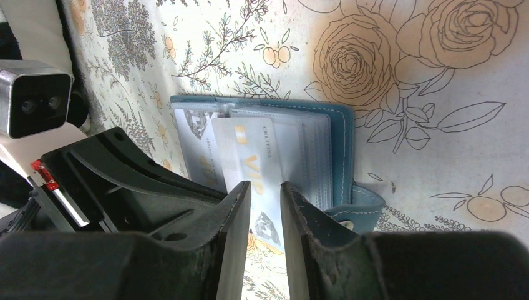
fingertips to the floral cloth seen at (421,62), forward component along the gripper's pointing direction only in millimetres?

8

how far sideways is the card holder seen at (359,204) from the tool tip
(Unit: millimetres)

right by 48

Give the lateral move that would center the gripper on the pale VIP credit card seen at (245,135). (Unit: millimetres)

left by 12

